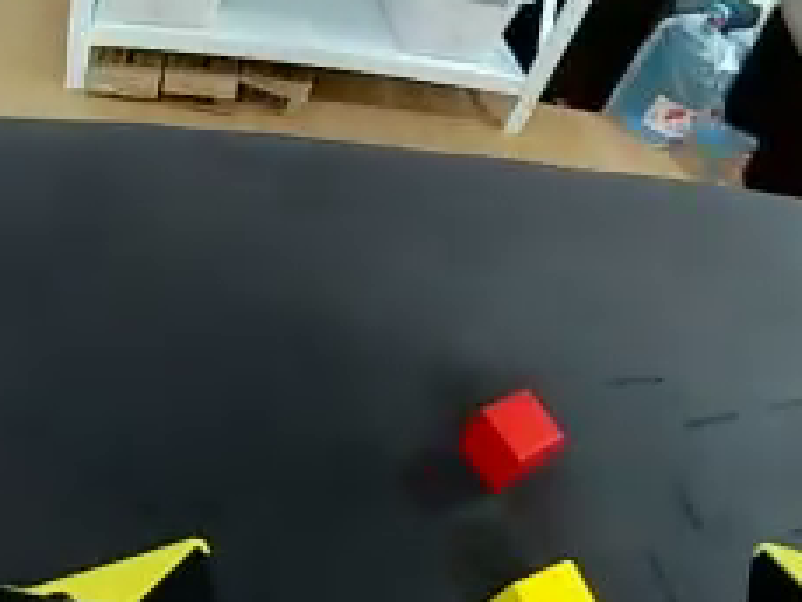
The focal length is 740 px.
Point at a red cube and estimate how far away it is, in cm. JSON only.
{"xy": [509, 435], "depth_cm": 31.8}
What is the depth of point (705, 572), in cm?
34.3
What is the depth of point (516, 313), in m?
0.415
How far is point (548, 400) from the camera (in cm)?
38.0
